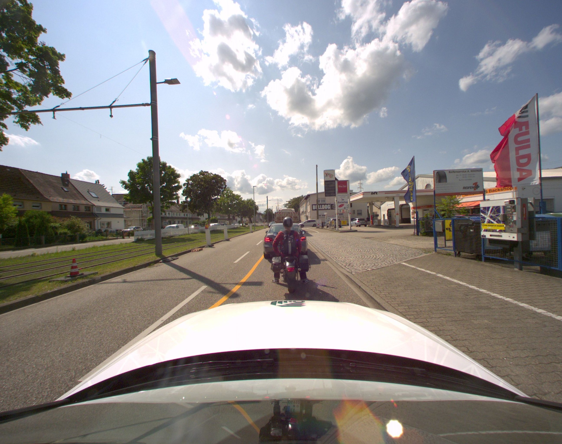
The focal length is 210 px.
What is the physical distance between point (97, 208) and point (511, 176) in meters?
51.4

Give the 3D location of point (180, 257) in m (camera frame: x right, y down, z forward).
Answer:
(-5.14, 1.78, 10.29)

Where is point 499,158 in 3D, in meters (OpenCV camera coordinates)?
(9.46, -2.72, 9.27)

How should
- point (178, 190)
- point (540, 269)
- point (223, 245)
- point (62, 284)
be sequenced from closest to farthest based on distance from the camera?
point (540, 269), point (62, 284), point (223, 245), point (178, 190)

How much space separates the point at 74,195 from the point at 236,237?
3363 centimetres

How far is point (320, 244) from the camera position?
13250 millimetres

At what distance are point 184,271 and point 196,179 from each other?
116 feet

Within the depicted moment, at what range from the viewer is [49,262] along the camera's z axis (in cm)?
1022

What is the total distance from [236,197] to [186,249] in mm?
47625

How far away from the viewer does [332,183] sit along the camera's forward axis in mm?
25601

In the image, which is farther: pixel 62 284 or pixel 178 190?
pixel 178 190

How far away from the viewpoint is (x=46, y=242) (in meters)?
20.5

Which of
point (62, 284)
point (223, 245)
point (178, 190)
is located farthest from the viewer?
point (178, 190)

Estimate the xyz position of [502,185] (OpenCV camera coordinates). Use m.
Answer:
(9.76, -1.58, 9.45)

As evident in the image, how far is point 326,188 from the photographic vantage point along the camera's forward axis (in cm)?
2558

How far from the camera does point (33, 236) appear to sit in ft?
76.3

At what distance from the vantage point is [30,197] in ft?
91.6

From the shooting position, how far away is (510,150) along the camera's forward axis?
8.94m

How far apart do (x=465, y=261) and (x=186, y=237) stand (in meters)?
26.6

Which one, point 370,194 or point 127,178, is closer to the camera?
point 127,178

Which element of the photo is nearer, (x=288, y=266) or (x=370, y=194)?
(x=288, y=266)

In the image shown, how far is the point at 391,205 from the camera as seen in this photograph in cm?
4508

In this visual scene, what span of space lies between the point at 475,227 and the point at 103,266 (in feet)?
44.0
